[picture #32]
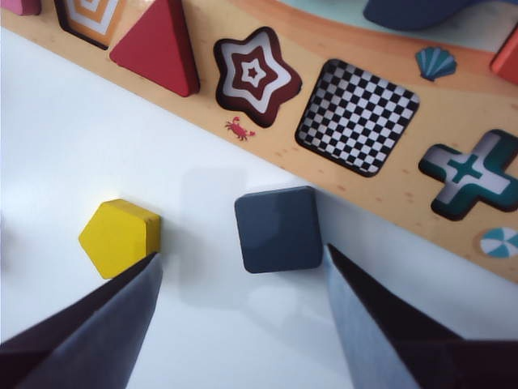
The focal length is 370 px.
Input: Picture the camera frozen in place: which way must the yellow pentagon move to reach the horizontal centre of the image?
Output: right
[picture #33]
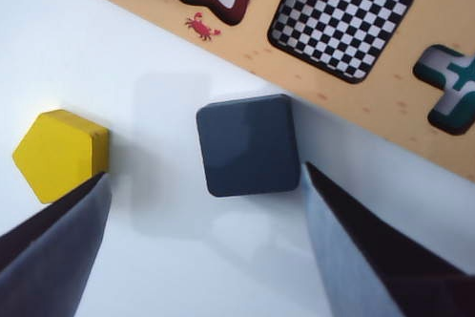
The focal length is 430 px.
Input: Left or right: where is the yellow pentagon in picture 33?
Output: left
